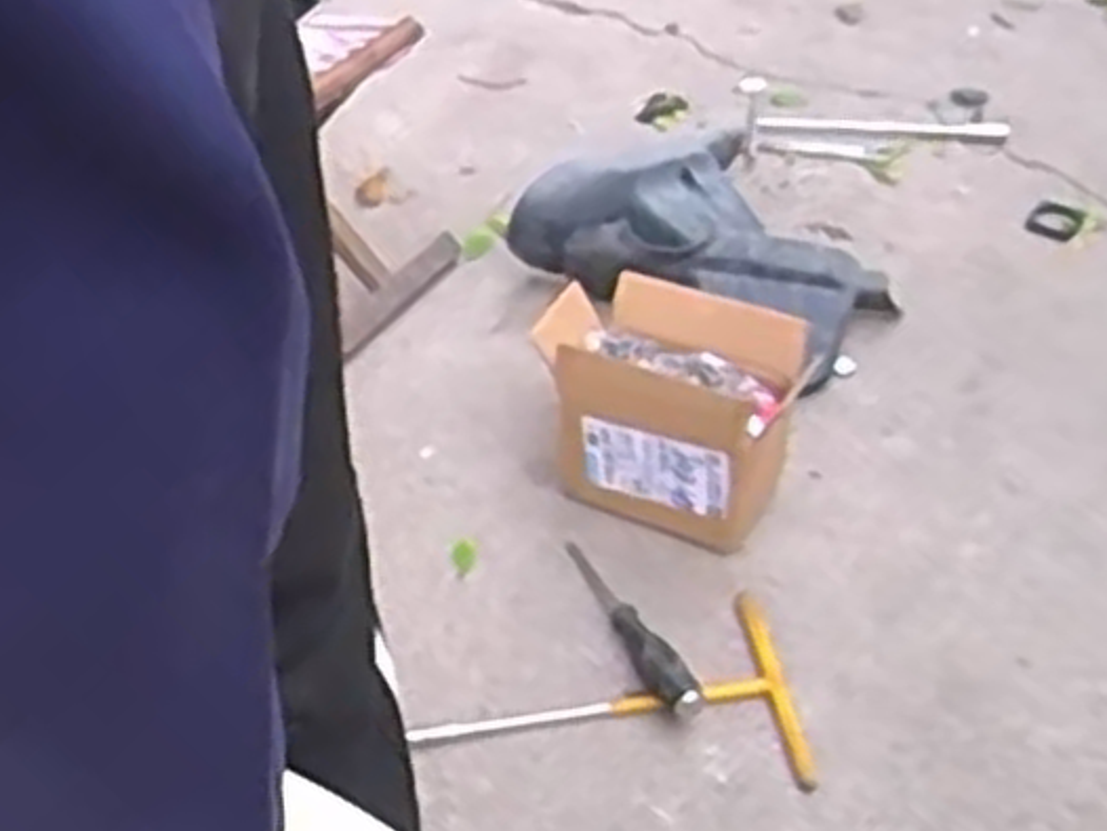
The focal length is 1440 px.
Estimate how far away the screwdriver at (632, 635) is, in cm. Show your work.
Opposite edges: (570, 541), (691, 714)
True size parallel to the image plane ≈ 16.4 cm
Size in the image = √((691 − 570)² + (714 − 541)²) = 211 px
Depth = focal length × true size / size in the image = 1440 × 16.4 / 211 = 111.9 cm
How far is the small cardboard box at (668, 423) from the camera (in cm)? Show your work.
Opposite edges: (532, 339), (793, 410)
True size parallel to the image plane ≈ 23.0 cm
Size in the image = √((793 − 532)² + (410 − 339)²) = 270 px
Depth = focal length × true size / size in the image = 1440 × 23.0 / 270 = 122.7 cm
